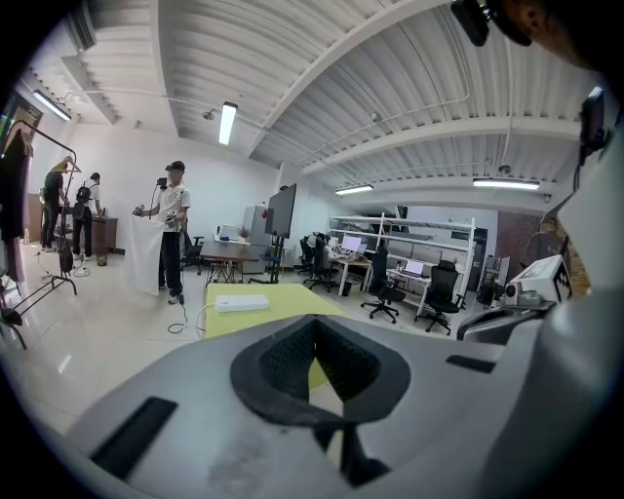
Question: The surface at (308, 135) and the surface at (292, 281): distance? Use metres. A rough figure will do.
Answer: 3.0 m.

Question: The surface at (311, 134) and the surface at (241, 172): distance? Use metres. A rough figure will do.
Answer: 1.9 m.

Question: The surface at (264, 203) and the surface at (302, 172): distance? Use metres. A rough figure will do.
Answer: 1.5 m.

